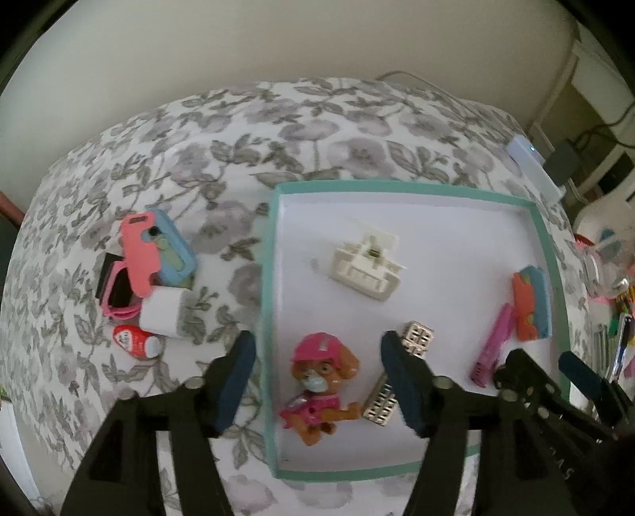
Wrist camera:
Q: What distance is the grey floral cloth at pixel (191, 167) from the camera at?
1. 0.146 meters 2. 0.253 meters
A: 2. 0.253 meters
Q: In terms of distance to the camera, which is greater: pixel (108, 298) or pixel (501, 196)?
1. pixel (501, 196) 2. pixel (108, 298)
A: 1. pixel (501, 196)
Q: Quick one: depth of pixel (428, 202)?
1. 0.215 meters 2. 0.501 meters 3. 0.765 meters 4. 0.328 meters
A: 1. 0.215 meters
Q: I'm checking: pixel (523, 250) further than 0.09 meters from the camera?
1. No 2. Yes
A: 2. Yes
